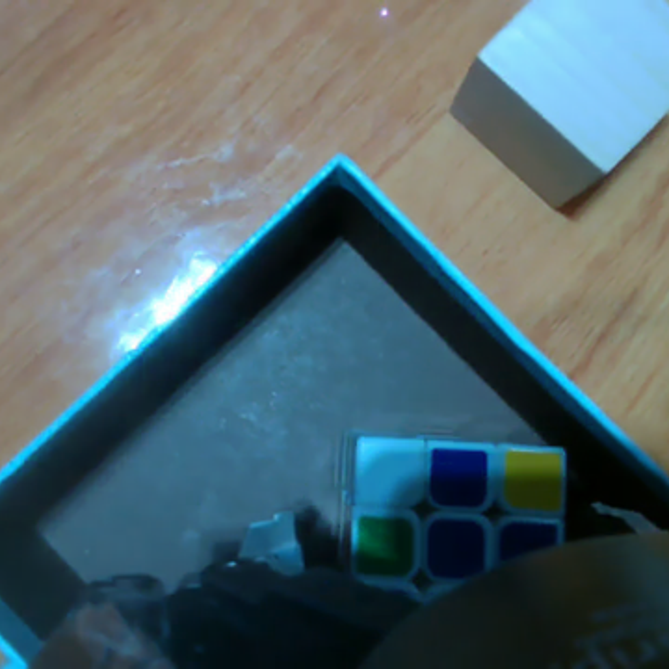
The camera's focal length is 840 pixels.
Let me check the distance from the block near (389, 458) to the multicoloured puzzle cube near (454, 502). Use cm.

2.0 cm.

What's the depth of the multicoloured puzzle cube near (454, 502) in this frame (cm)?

22.0 cm.

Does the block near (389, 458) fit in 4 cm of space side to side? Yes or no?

Yes.

